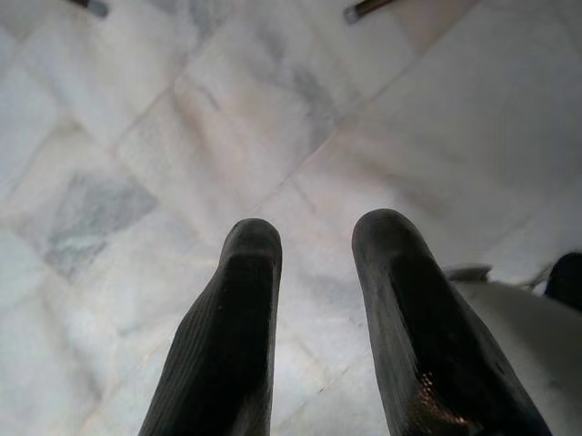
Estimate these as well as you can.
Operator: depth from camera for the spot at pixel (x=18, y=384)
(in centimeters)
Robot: It's about 75.6 centimeters away.
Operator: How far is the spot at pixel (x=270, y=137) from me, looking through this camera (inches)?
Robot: Looks like 25.8 inches.
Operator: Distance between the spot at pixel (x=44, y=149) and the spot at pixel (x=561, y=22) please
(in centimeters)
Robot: They're about 93.4 centimeters apart.
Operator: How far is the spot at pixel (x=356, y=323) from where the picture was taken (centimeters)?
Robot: Close to 65.4 centimeters.
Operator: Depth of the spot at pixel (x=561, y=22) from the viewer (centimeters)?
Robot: Its depth is about 59.7 centimeters.
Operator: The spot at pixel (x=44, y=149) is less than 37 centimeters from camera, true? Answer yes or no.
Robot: no
